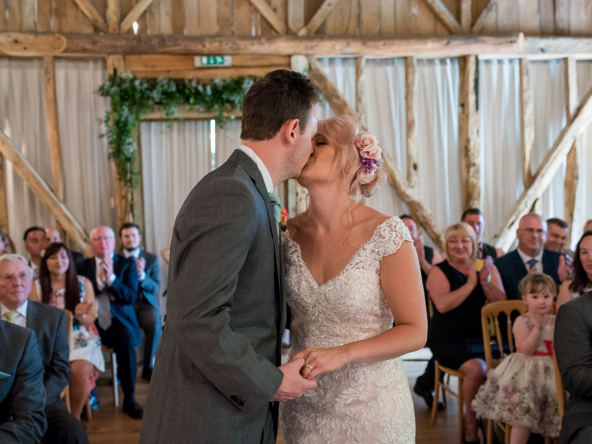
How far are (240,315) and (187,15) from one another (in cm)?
649

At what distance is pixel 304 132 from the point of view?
174 cm

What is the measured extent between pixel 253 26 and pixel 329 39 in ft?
3.31

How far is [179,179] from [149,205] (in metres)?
0.51

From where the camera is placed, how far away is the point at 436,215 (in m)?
7.67

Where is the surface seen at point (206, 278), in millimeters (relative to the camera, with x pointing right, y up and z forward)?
(-230, -145, 1442)

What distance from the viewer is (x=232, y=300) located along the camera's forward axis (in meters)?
1.57

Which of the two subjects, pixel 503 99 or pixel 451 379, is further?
pixel 503 99

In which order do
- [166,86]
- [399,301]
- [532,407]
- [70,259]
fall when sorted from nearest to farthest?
1. [399,301]
2. [532,407]
3. [70,259]
4. [166,86]

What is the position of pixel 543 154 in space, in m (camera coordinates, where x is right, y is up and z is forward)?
(3.46, 0.94, 7.96)

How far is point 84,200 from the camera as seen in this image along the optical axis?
285 inches

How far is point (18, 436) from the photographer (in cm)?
252

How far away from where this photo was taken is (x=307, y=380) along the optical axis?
168 cm

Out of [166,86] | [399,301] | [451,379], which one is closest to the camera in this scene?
[399,301]

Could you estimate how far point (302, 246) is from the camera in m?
2.26

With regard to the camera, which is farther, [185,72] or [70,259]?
[185,72]

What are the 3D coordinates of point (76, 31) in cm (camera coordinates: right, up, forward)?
(-281, 243, 714)

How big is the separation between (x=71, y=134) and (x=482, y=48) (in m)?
5.47

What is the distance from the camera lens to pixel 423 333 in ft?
6.34

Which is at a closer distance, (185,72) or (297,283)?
(297,283)

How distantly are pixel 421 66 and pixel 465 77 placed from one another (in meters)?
0.61

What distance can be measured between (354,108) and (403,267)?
19.2 feet

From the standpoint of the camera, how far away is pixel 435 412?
469cm
